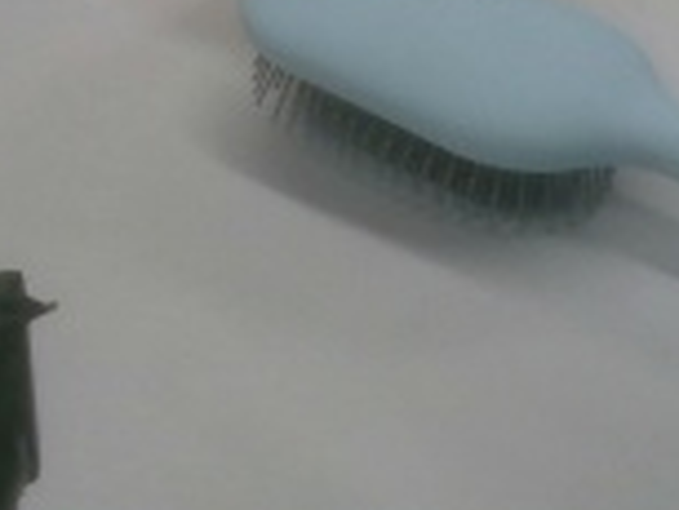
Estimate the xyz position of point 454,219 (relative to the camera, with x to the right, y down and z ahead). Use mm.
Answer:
(30, -9, 252)

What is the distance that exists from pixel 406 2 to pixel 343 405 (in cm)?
11.2

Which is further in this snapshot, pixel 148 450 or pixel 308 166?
pixel 308 166

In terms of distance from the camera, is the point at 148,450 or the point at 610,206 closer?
the point at 148,450

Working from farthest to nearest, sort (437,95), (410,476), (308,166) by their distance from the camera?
(308,166)
(437,95)
(410,476)

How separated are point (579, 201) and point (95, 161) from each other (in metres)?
0.136

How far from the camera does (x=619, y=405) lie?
202mm

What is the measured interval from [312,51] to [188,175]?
0.166ft

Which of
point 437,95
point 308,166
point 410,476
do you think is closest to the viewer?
point 410,476

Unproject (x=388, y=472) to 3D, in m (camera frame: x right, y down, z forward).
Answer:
(0.010, 0.043, 0.192)

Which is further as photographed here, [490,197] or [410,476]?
[490,197]

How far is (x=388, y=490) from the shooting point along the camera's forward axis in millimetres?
188

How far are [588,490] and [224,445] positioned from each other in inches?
2.86

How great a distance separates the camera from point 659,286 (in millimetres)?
230

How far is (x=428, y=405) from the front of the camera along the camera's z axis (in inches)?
8.04

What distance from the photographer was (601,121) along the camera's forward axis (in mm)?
224

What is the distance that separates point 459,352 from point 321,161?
3.21 inches

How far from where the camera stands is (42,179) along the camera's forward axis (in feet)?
0.890

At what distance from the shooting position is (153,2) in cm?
35.2

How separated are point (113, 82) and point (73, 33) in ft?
0.133

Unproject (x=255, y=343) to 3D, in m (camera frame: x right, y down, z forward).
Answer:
(-0.019, 0.020, 0.221)

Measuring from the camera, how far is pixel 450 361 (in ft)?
0.703

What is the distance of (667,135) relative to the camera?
0.726 feet
